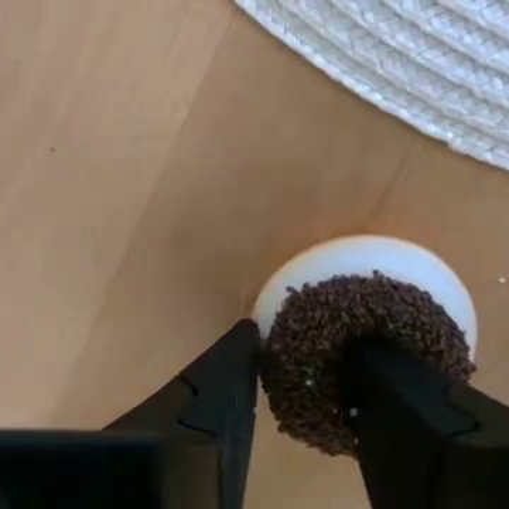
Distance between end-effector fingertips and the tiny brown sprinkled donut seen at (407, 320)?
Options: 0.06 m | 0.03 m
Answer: 0.03 m
